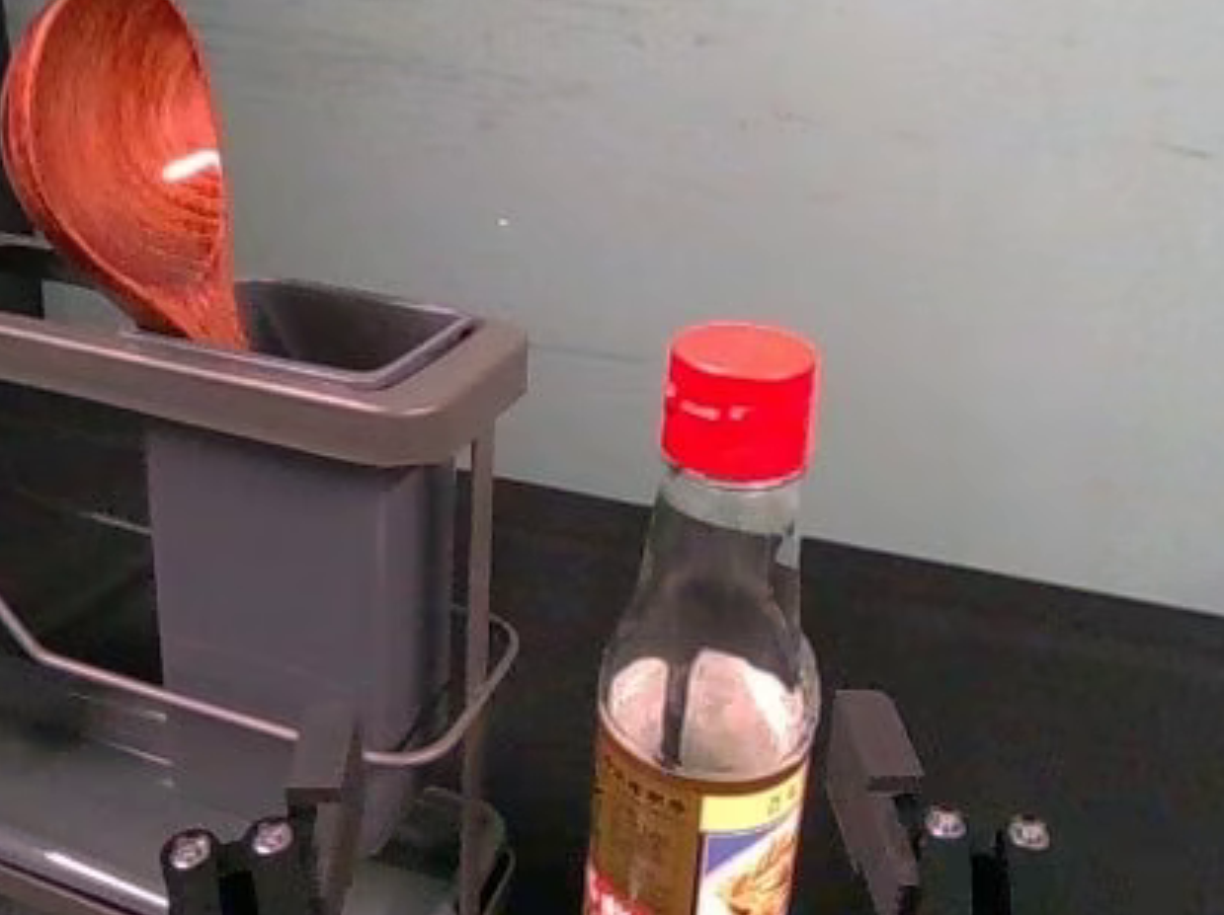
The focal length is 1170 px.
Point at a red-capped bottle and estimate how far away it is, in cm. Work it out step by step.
Location: (706, 685)
Opposite edges: (611, 642), (812, 657)
Span in the image = √((812 - 611)² + (657 - 642)²) = 202 px
Actual span ≈ 4.0 cm
Depth = focal length × actual span / span in the image = 1170 × 4.0 / 202 = 23.2 cm
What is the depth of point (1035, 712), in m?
0.398
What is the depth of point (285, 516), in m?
0.241
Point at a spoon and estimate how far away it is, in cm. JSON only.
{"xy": [108, 111], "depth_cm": 24.6}
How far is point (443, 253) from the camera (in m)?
0.861
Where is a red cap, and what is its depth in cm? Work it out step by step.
Location: (739, 392)
Opposite edges: (664, 398), (812, 407)
Span in the image = √((812 - 664)² + (407 - 398)²) = 148 px
Actual span ≈ 2.7 cm
Depth = focal length × actual span / span in the image = 1170 × 2.7 / 148 = 21.3 cm
